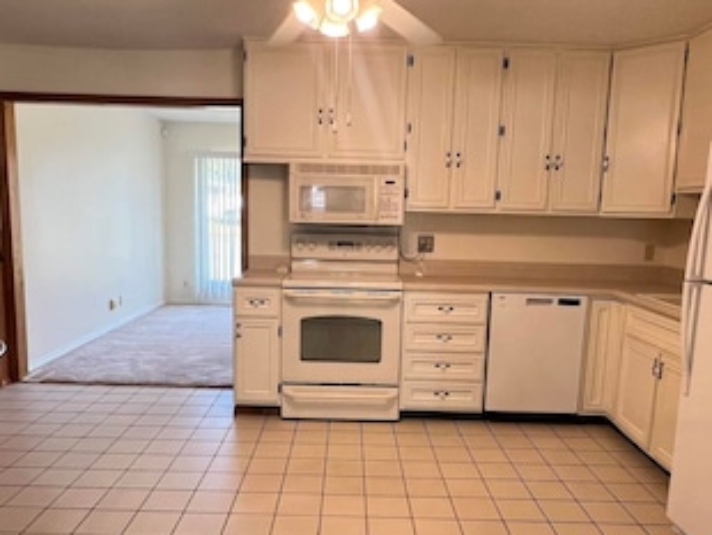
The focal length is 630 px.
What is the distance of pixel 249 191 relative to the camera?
4183 millimetres

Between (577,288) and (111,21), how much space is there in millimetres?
3069

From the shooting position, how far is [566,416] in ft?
12.5

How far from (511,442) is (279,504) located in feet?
4.78

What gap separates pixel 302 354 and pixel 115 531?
1520 mm

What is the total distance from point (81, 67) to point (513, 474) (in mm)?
3645

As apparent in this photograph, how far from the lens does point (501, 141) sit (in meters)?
3.88

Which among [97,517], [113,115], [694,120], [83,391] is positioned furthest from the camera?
[113,115]

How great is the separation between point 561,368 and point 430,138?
159 cm

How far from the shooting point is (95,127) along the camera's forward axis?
5.76 metres

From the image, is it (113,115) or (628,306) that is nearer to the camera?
(628,306)

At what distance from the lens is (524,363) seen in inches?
145

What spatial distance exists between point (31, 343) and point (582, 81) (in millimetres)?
4219

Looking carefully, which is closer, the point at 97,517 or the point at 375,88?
the point at 97,517

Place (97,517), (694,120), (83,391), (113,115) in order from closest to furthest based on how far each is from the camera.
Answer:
(97,517)
(694,120)
(83,391)
(113,115)

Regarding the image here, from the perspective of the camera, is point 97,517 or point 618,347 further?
point 618,347

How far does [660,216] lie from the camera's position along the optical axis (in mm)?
3807

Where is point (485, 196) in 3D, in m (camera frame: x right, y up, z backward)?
(0.80, 0.43, -3.92)

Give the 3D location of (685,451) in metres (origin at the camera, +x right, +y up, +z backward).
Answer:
(1.26, -0.71, -2.39)

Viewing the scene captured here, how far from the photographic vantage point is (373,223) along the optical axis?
12.7ft

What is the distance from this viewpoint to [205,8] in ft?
10.6

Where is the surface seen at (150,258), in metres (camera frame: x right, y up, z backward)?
(-2.41, 0.09, -7.32)

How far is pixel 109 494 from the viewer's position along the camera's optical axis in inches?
106
